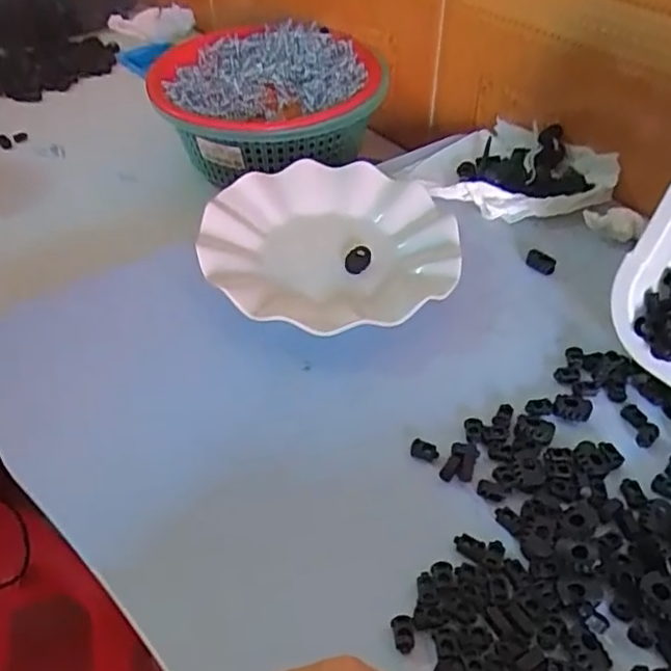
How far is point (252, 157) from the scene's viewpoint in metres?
0.614

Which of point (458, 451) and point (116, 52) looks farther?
point (116, 52)

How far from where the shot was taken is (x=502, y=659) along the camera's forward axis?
0.286m

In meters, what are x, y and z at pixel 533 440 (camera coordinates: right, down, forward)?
(0.112, 0.059, 0.367)

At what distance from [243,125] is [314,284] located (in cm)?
21.1

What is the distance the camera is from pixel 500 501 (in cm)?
34.3

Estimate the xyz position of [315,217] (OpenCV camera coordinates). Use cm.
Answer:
(-1.6, -9.1, 50.1)

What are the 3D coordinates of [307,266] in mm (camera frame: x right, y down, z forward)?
(-19, -49, 460)

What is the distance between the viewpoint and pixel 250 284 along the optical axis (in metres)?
0.443

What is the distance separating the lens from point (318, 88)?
63.0 centimetres

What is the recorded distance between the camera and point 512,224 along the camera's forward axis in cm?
51.6

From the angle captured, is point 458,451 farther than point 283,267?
No

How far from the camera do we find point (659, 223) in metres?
0.371

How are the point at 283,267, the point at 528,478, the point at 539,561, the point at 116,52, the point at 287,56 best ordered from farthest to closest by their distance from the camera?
the point at 116,52
the point at 287,56
the point at 283,267
the point at 528,478
the point at 539,561

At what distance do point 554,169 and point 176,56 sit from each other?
1.430ft

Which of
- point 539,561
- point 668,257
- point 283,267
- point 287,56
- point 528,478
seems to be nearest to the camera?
point 539,561

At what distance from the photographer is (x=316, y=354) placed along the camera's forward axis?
0.408 metres

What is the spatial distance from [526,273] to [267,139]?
0.261 m

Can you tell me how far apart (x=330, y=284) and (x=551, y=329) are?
0.156 meters

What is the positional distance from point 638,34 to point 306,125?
1.095 feet

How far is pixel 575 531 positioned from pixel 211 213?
31.9 centimetres

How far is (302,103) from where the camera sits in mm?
624

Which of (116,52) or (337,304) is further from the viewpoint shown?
(116,52)
